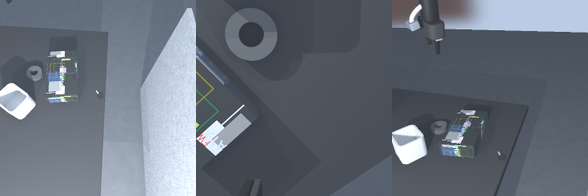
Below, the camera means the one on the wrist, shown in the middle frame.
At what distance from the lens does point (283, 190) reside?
17.95 inches

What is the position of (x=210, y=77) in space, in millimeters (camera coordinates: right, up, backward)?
(-100, 25, -348)

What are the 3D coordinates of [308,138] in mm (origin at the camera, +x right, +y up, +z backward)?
(23, -62, -440)

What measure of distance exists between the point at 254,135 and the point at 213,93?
0.103 metres

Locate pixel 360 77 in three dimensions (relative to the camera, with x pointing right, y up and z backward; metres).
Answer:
(0.097, 0.030, -0.427)

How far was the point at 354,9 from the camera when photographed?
401 mm

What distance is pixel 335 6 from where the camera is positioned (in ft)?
1.301

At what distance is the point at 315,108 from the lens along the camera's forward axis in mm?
429

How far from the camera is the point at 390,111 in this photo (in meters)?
0.448

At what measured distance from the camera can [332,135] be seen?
444mm

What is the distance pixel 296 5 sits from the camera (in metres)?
0.389

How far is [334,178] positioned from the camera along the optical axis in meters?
0.464

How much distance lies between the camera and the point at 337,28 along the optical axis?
0.405 m
